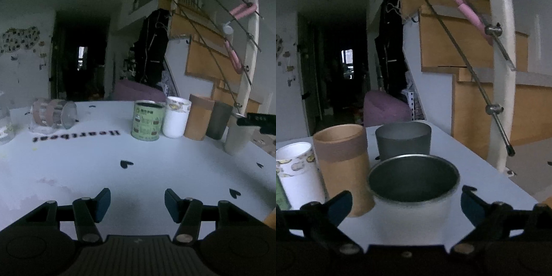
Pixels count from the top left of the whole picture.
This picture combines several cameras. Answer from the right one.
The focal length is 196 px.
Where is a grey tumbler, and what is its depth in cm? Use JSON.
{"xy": [403, 139], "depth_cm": 23.1}
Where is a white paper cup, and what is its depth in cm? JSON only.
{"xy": [299, 172], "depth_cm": 22.5}
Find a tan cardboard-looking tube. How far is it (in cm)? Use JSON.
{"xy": [344, 167], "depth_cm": 22.8}
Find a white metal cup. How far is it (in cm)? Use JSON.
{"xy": [413, 191], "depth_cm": 21.5}
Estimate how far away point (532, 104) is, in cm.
57.7
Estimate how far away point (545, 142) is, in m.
0.58
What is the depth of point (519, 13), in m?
0.72
